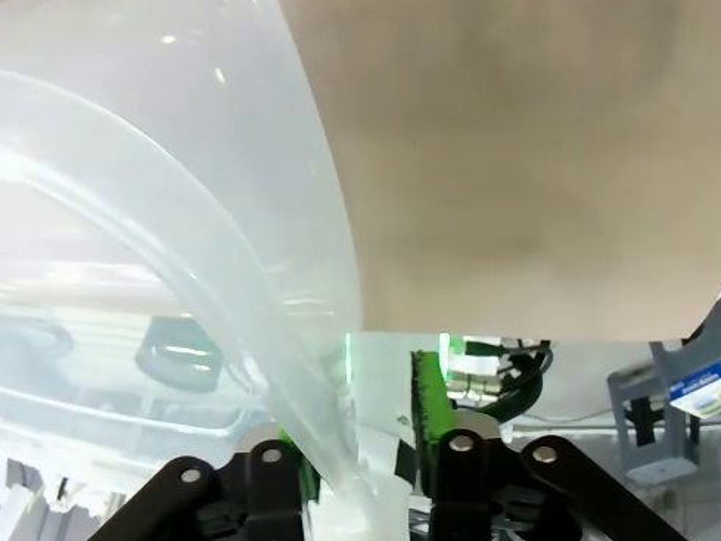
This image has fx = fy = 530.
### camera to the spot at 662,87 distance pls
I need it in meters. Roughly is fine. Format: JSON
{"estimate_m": 0.13}

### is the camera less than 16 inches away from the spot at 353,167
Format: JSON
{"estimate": true}

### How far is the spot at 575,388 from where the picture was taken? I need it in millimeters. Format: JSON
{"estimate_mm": 2061}

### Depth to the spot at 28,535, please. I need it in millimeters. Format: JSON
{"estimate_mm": 2626}

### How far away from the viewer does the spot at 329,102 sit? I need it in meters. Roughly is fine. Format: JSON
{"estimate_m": 0.16}

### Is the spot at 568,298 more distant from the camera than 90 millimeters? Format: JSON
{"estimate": true}

